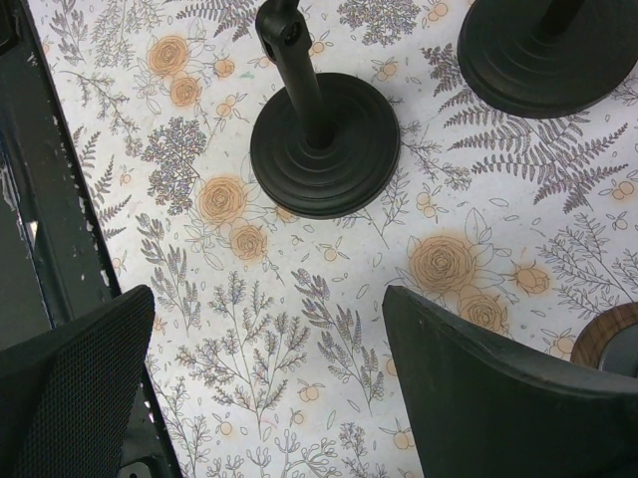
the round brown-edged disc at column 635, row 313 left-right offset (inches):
9 to the right
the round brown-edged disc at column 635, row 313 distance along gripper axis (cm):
5
